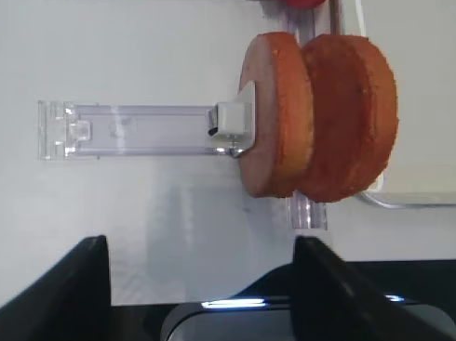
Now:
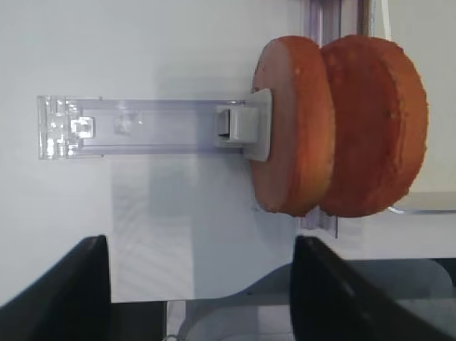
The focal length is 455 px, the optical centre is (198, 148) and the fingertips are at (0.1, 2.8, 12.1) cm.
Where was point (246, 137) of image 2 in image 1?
[233, 129]
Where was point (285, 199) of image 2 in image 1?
[270, 173]
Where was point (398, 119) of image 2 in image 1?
[369, 92]
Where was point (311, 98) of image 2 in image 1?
[289, 72]
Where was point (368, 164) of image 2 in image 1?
[347, 141]
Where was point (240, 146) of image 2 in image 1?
[230, 144]
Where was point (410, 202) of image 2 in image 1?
[394, 197]
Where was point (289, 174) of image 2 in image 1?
[273, 148]
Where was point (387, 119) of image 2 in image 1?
[359, 94]
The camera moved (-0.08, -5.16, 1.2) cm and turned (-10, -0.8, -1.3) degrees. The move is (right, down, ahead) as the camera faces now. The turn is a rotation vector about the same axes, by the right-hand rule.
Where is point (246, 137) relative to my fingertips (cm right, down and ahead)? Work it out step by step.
Match in image 1: (233, 129)
Lens distortion: small
Corrected for the turn = (233, 129) rotated by (10, 0.8, 1.3) degrees = (242, 49)
Disparity in y = 49 - 137 = -88 px
Pixels from centre = 49 - 148 = -99 px
Depth = (focal length * move down - pixels from centre * move ahead) / disparity = (455 * (-5.16) - (-99) * 1.2) / (-88) = (-2347.8 - (-118.8)) / (-88) = -2229 / (-88) = 25.3 cm
Right of the camera = (x - centre x) * depth / focal length = (246 - 198) * 25.3 / 455 = 2.7 cm
Down from the camera = (y - centre y) * depth / focal length = (137 - 148) * 25.3 / 455 = -0.6 cm
Offset = (right, down, depth) - fingertips = (2.7, -0.6, 25.3) - (0.1, 2.8, 12.1) = (2.6, -3.4, 13.2) cm
Is that point where the fingertips would close? no
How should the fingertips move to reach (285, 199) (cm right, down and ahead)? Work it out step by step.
Match in image 1: (270, 173)
Lens distortion: small
Corrected for the turn = (270, 173) rotated by (10, 0.8, 1.3) degrees = (277, 95)
Disparity in y = 95 - 199 = -104 px
Pixels from centre = 95 - 148 = -53 px
Depth = (focal length * move down - pixels from centre * move ahead) / disparity = (455 * (-5.16) - (-53) * 1.2) / (-104) = (-2347.8 - (-63.6)) / (-104) = -2284.2 / (-104) = 22.0 cm
Right of the camera = (x - centre x) * depth / focal length = (285 - 198) * 22.0 / 455 = 4.2 cm
Down from the camera = (y - centre y) * depth / focal length = (199 - 148) * 22.0 / 455 = 2.5 cm
Offset = (right, down, depth) - fingertips = (4.2, 2.5, 22.0) - (0.1, 2.8, 12.1) = (4.1, -0.3, 9.9) cm
Is that point where the fingertips would close? no
